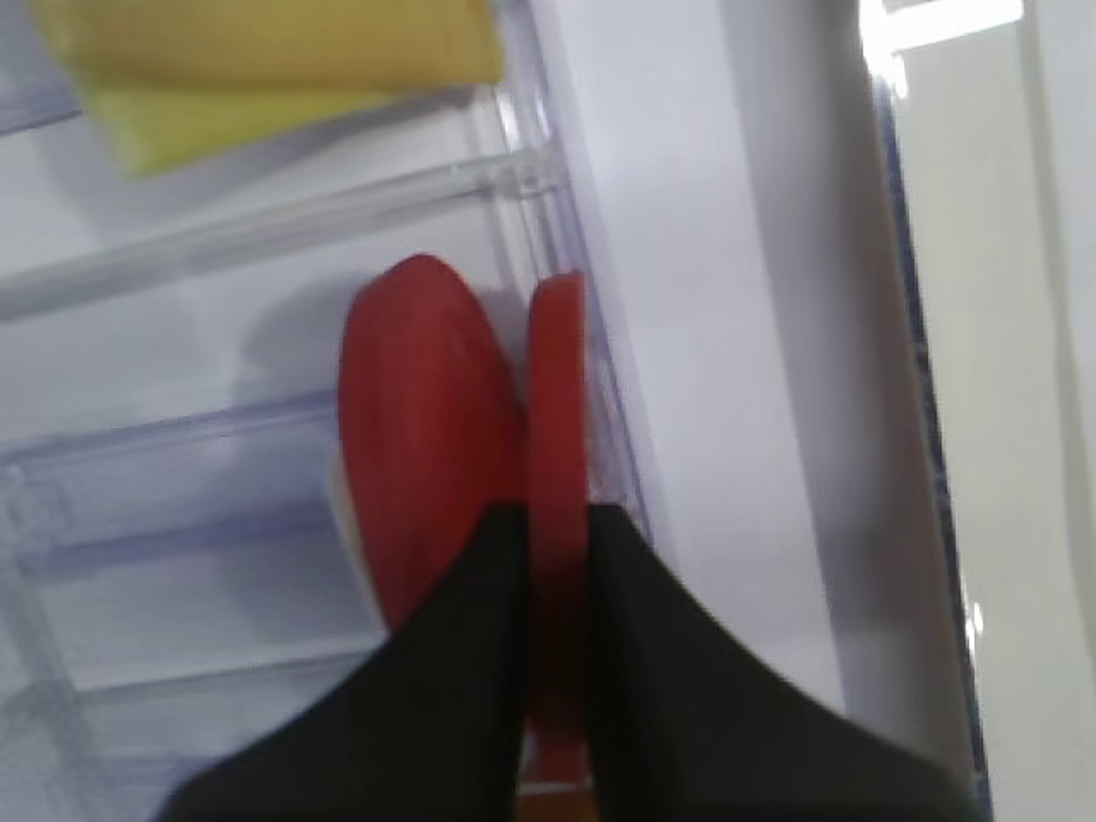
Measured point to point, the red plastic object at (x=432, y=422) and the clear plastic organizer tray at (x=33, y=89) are 14 centimeters apart.
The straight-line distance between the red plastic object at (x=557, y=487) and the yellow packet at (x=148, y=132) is 7 centimeters.
